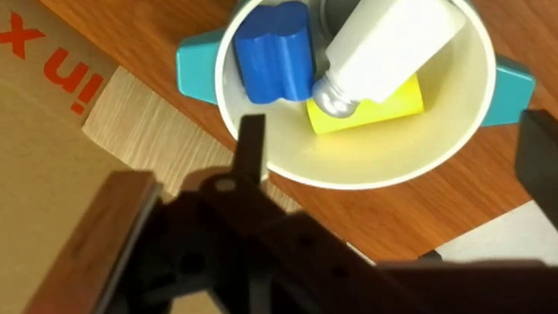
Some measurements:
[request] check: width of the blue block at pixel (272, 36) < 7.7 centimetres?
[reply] yes
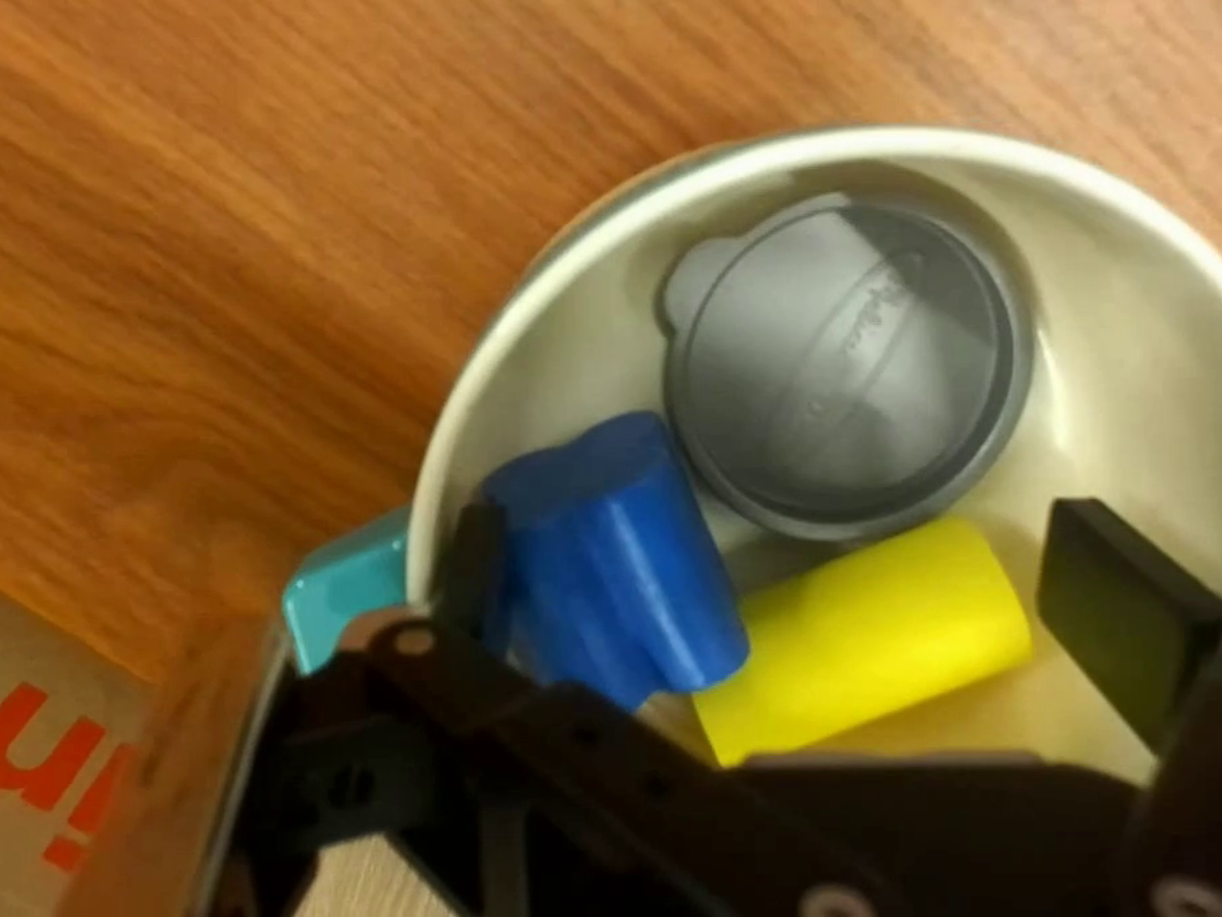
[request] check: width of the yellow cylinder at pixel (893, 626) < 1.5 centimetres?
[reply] no
